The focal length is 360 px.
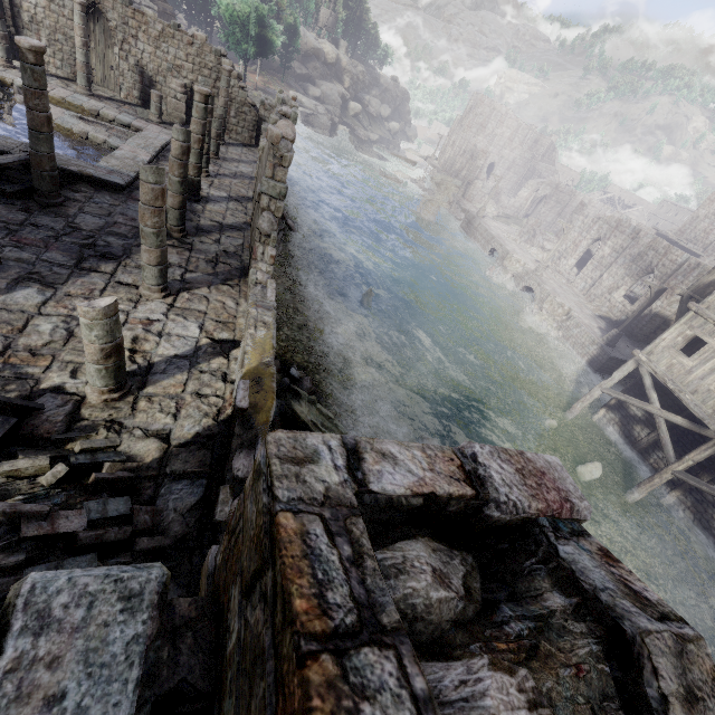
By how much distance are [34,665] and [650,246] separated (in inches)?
1496

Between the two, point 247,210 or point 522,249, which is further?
point 522,249

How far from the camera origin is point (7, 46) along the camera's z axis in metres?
18.1

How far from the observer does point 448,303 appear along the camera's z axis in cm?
2583

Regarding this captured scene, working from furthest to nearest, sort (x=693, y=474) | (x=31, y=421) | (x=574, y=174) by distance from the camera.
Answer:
1. (x=574, y=174)
2. (x=693, y=474)
3. (x=31, y=421)

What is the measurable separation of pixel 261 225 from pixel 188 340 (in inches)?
164

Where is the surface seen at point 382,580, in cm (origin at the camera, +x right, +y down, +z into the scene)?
(6, 57, 92)

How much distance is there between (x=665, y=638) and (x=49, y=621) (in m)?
1.94

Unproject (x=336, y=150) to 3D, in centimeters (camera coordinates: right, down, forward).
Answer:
(-298, -2987, 5153)

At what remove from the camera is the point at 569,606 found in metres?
1.19

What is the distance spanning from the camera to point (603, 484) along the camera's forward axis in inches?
639

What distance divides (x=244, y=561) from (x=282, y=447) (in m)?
0.43

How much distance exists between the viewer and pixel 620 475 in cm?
1711

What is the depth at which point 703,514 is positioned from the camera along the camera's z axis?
50.4 ft

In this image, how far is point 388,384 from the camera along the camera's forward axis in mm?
15836

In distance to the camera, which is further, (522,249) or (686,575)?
(522,249)

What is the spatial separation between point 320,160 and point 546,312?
3144 cm

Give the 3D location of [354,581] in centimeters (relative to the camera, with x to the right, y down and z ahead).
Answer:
(-1, 56, 89)

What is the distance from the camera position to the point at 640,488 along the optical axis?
15703mm

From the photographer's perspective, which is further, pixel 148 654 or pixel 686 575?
pixel 686 575

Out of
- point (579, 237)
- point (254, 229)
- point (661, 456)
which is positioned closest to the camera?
point (254, 229)

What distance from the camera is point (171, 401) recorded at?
24.6ft

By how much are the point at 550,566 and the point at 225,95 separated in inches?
1044
